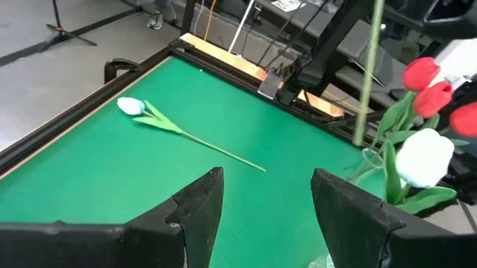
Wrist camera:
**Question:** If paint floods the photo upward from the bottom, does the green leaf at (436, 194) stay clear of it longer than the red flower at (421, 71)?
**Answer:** no

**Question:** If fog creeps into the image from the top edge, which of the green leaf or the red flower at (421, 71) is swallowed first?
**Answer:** the red flower

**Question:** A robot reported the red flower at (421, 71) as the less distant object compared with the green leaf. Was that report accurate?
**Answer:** no

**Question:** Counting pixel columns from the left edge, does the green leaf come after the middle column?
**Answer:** yes

